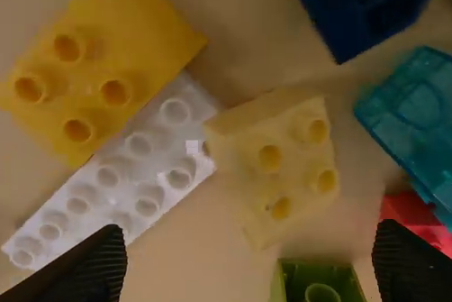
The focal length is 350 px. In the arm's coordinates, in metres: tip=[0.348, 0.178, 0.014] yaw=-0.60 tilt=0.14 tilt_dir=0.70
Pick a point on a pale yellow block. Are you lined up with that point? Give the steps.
Pale yellow block: pixel (270, 166)
Spot straight below the gripper: (249, 216)
Error right in the image ≈ 0.006 m
Error up in the image ≈ 0.016 m
Image right, in the arm's axes = (cos(yaw), sin(yaw)) = (cos(-0.60), sin(-0.60)) = (0.825, -0.565)
Image up, in the arm's axes = (-sin(yaw), cos(yaw)) = (0.565, 0.825)
Move = error right * image right + error up * image up = 0.006 * (0.825, -0.565) + 0.016 * (0.565, 0.825) = (0.014, 0.010) m
Goal = tip + move = (0.348, 0.178) + (0.014, 0.010) = (0.362, 0.188) m
Length of the move = sqrt(0.014^2 + 0.010^2) = 0.017 m
Lined up (within 0.02 m)? 0.017 < 0.02, so yes
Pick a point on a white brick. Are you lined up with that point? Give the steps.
White brick: pixel (125, 175)
Spot straight below the gripper: (249, 216)
Error right in the image ≈ -0.042 m
Error up in the image ≈ 0.005 m
Image right, in the arm's axes = (cos(yaw), sin(yaw)) = (cos(-0.60), sin(-0.60)) = (0.825, -0.565)
Image up, in the arm's axes = (-sin(yaw), cos(yaw)) = (0.565, 0.825)
Move = error right * image right + error up * image up = -0.042 * (0.825, -0.565) + 0.005 * (0.565, 0.825) = (-0.032, 0.028) m
Goal = tip + move = (0.348, 0.178) + (-0.032, 0.028) = (0.316, 0.206) m
Length of the move = sqrt((-0.032)^2 + 0.028^2) = 0.043 m
Lined up (within 0.02 m)? 0.043 >= 0.02, so no
